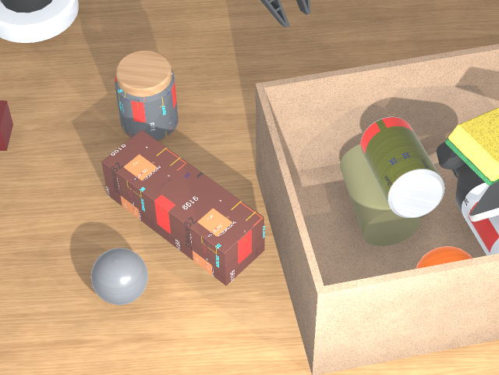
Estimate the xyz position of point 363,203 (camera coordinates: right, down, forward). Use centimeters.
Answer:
(13.7, 1.9, 134.4)

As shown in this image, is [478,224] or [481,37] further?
[481,37]

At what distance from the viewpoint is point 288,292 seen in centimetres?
133.8

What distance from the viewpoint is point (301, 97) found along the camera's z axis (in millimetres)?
1339

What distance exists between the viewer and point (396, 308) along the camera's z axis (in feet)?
3.903

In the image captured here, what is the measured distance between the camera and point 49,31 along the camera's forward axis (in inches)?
62.74

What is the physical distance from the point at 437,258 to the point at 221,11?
22.02 inches

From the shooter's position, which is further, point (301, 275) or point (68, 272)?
point (68, 272)

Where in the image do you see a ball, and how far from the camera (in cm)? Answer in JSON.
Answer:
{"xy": [119, 276], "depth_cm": 128.2}

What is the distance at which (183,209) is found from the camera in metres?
1.329

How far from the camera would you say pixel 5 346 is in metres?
1.296

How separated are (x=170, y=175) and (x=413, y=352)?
35.9 cm

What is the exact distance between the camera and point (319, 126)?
138.9 cm

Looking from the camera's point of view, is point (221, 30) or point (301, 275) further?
point (221, 30)

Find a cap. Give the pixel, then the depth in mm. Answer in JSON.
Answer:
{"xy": [448, 158], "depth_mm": 1387}

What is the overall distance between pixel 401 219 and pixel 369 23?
0.396 metres

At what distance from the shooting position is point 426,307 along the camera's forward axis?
3.942 feet

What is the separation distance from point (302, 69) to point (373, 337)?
474 mm

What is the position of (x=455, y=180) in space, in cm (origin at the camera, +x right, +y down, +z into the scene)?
(26.5, -1.0, 143.7)
